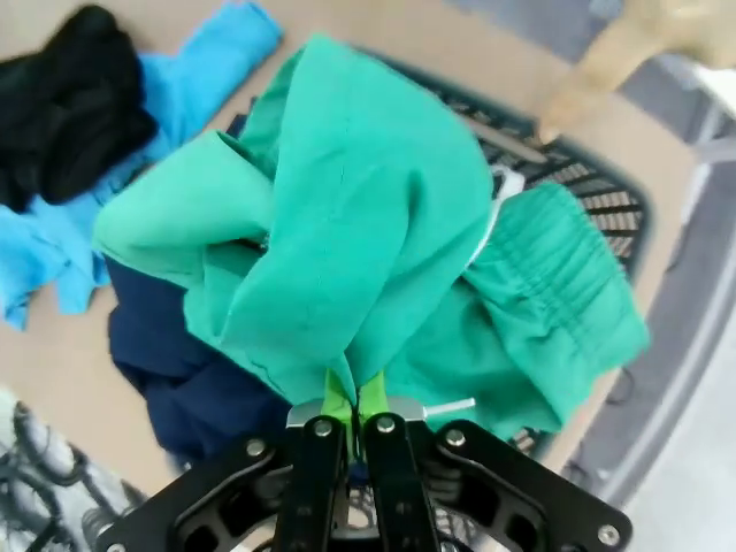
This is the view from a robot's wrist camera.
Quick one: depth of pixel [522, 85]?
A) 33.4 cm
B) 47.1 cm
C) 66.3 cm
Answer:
A) 33.4 cm
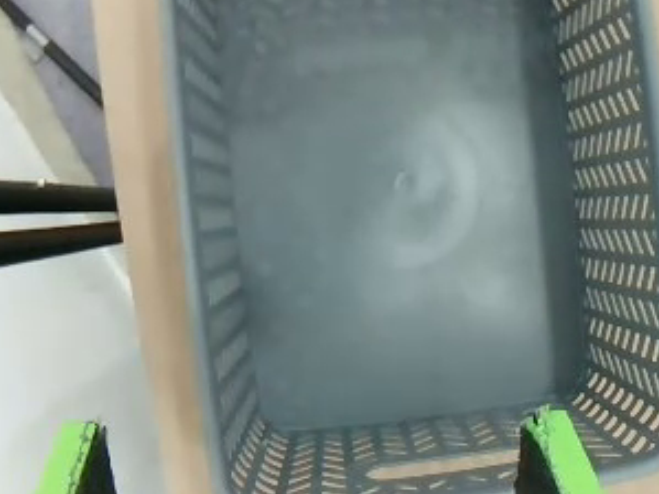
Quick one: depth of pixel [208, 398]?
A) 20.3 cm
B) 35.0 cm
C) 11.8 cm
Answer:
B) 35.0 cm
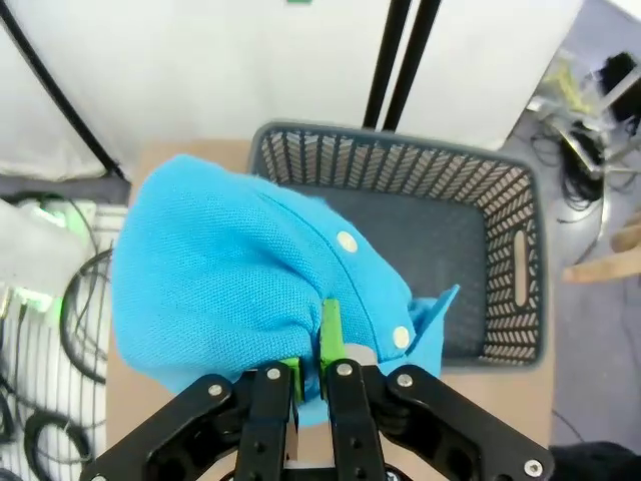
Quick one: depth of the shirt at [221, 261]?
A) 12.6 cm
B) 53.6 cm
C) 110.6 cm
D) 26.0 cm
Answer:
A) 12.6 cm
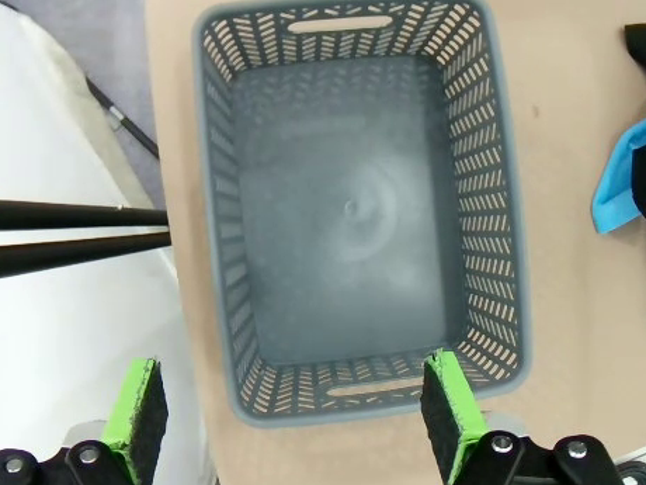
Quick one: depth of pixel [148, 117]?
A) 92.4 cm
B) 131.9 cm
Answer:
B) 131.9 cm
